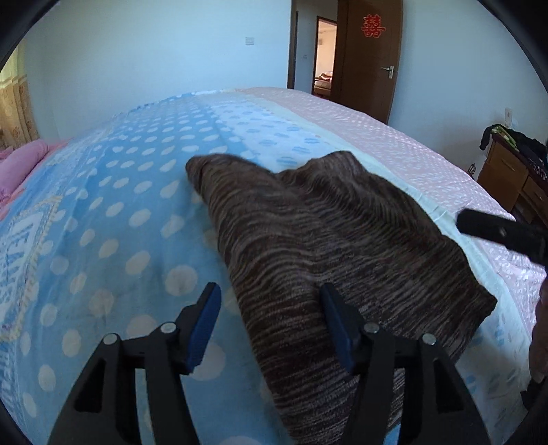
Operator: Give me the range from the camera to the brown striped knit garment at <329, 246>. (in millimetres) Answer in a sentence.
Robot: The camera is 158 millimetres from the brown striped knit garment at <329, 246>.
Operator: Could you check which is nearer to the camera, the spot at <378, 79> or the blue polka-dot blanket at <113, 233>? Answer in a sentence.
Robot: That would be the blue polka-dot blanket at <113, 233>.
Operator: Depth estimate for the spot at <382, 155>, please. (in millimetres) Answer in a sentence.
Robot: The depth is 350 millimetres.
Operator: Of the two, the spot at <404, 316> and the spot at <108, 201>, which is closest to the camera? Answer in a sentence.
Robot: The spot at <404, 316> is the nearer one.
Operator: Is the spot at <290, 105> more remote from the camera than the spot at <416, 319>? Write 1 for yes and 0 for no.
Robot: 1
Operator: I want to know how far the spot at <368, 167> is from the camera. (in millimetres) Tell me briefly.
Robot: 300 millimetres from the camera.
